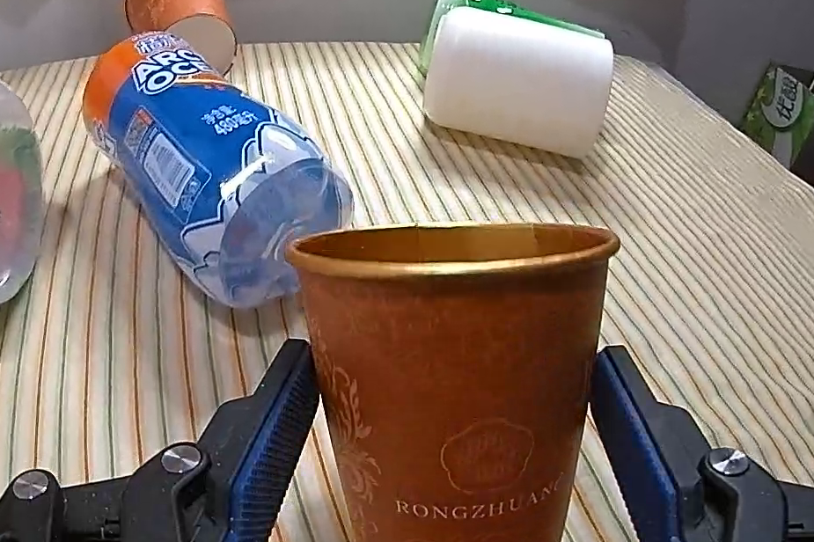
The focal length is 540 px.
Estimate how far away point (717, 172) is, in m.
0.359
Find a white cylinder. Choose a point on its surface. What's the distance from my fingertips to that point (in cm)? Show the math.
Where the fingertips would meet: pixel (449, 358), depth ≈ 13.1 cm
White cylinder: pixel (504, 78), depth ≈ 27.8 cm
Ahead = object depth - fingertip depth = 27.8 - 13.1 = 14.7 cm
Right of the fingertips ≈ 2.8 cm
Down from the fingertips ≈ -10.7 cm
Distance = √(ahead² + right² + down²) = √(14.7² + 2.8² + (-10.7)²) = 18.4 cm
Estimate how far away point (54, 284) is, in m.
0.170
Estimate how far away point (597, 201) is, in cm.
29.4
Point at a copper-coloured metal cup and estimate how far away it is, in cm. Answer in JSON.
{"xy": [456, 340], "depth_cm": 8.7}
